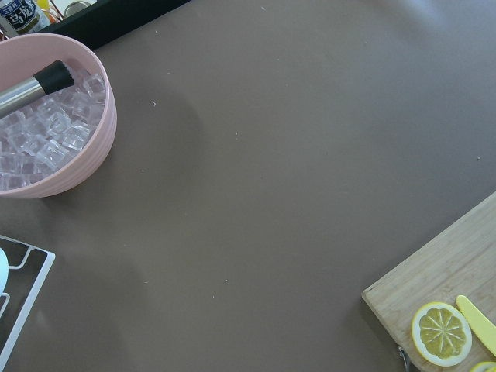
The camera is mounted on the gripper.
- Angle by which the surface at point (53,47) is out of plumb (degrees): 27 degrees
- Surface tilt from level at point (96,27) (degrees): 74 degrees
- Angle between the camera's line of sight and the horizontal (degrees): 69 degrees
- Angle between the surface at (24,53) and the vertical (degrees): 30 degrees
